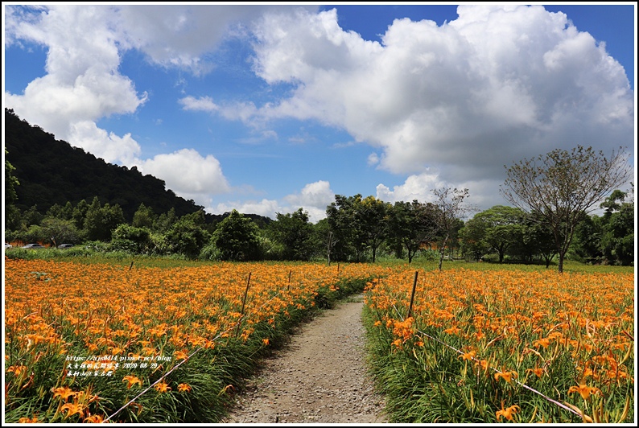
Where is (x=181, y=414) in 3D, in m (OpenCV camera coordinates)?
(-1.30, 1.90, 3.25)

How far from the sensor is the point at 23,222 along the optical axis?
4256cm

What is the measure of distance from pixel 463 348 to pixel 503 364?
1.10ft

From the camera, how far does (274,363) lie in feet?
17.4

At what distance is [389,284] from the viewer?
9.20m

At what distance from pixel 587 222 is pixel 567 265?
1501 cm

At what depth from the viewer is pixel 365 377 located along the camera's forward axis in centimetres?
470

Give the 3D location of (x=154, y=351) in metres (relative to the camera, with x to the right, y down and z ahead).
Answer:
(-1.64, 1.36, 3.40)

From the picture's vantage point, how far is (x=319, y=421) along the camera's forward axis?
12.2ft

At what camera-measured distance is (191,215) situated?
5728 cm

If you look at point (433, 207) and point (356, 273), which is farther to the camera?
point (433, 207)

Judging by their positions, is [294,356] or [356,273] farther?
[356,273]

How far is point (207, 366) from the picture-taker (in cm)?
384

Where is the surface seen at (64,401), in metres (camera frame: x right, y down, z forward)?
(-1.89, 1.39, 2.56)

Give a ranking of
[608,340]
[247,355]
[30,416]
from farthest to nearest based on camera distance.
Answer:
[247,355] > [608,340] > [30,416]

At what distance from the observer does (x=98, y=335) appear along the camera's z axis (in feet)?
12.7

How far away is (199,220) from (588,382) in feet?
202

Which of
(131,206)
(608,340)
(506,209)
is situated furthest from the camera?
(131,206)

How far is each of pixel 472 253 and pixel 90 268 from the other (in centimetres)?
4663

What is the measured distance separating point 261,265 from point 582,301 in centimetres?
1397

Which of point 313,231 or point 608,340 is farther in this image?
point 313,231

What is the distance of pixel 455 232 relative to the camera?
3284 centimetres

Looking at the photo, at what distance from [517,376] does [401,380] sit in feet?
4.48
